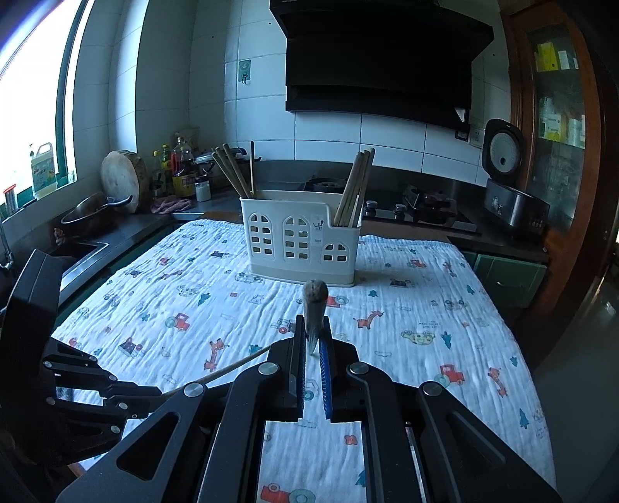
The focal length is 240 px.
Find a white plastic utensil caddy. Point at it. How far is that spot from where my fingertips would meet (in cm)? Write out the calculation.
Where the fingertips would meet: pixel (310, 329), depth ≈ 12.9 cm
White plastic utensil caddy: pixel (293, 243), depth ≈ 37.7 cm
Forward = object depth − fingertip depth = 37.7 − 12.9 = 24.8 cm
Right of the fingertips ≈ -2.5 cm
Down from the fingertips ≈ -6.8 cm
Distance = √(forward² + right² + down²) = √(24.8² + (-2.5)² + (-6.8)²) = 25.8 cm
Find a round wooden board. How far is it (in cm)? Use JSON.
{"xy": [123, 168], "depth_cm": 68.7}
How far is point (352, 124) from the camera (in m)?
1.00
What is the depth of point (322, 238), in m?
0.36
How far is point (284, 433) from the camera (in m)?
0.19
